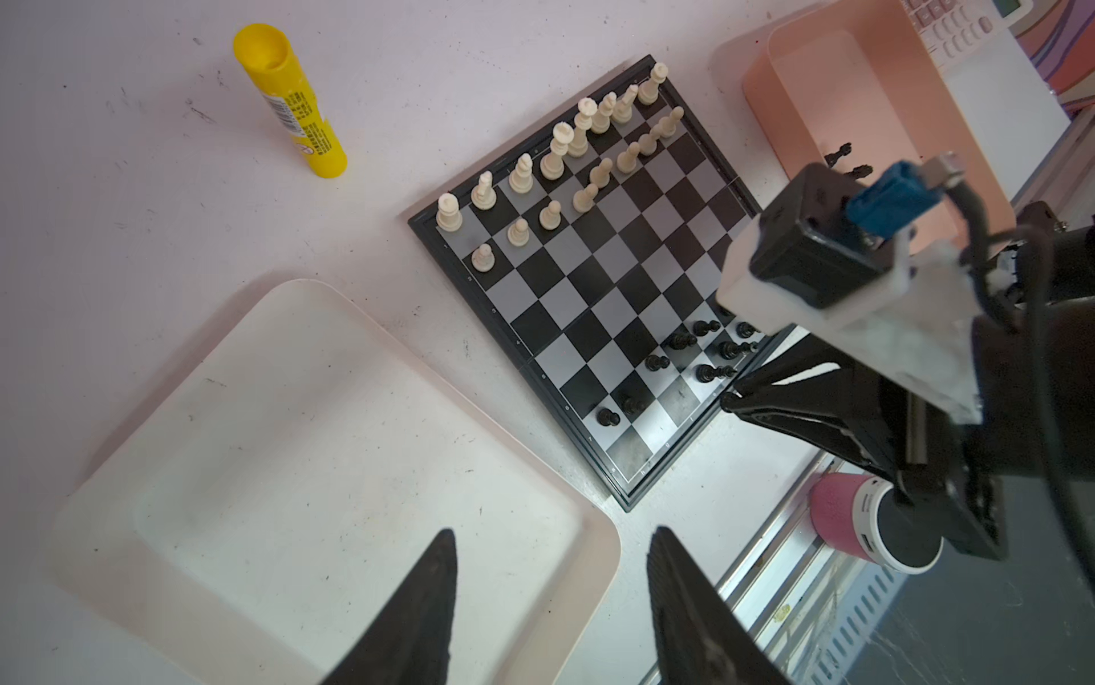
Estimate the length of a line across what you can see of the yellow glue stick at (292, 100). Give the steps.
Actual size ≈ 2.4 cm
Opposite edges: (275, 112), (311, 88)
Apparent size = √((311 - 275)² + (112 - 88)²) = 43 px
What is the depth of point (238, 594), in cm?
23.5
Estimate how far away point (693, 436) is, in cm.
29.5
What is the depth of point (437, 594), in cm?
7.7
